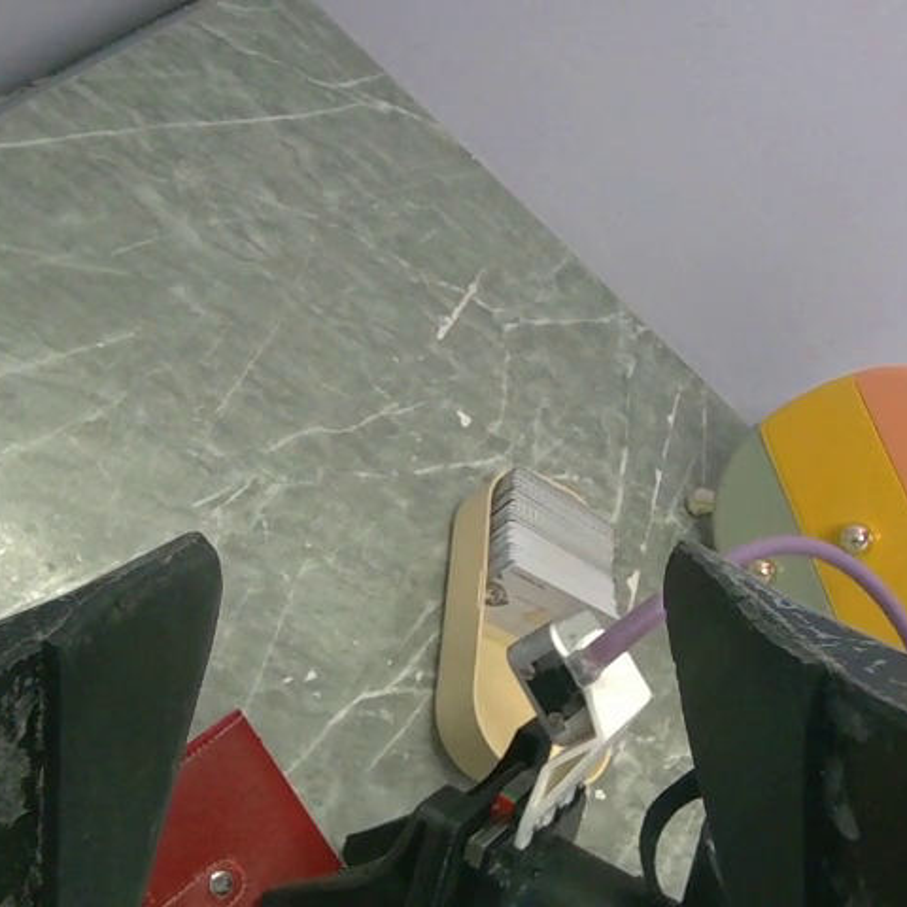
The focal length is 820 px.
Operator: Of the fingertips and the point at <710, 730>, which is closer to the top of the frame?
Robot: The fingertips are nearer the top of the frame than the point at <710, 730>.
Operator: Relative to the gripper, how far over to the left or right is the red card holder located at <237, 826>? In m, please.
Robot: Looks like 0.095 meters to the left.
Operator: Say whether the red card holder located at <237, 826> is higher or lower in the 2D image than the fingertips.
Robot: The red card holder located at <237, 826> is lower in the 2D image.
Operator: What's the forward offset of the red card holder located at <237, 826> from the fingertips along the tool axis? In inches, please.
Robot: 0.6 inches ahead.
